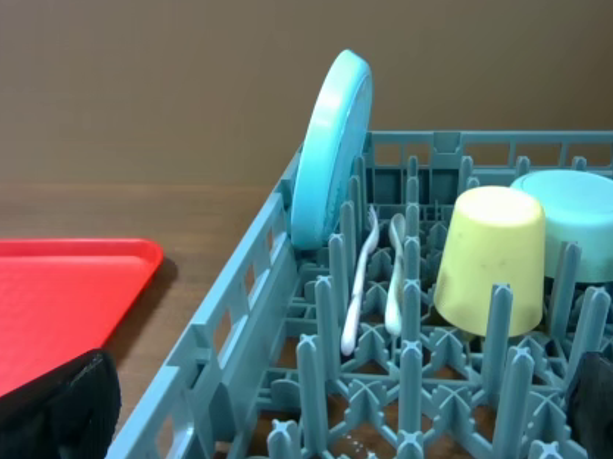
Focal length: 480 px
How far ahead, along the approach direction, is the cup @ x=493, y=252 from the gripper fingers?
Answer: 7.4 inches
How much lateral travel brings the tool tip in line with the cup @ x=493, y=252?
Answer: right 3.6 inches
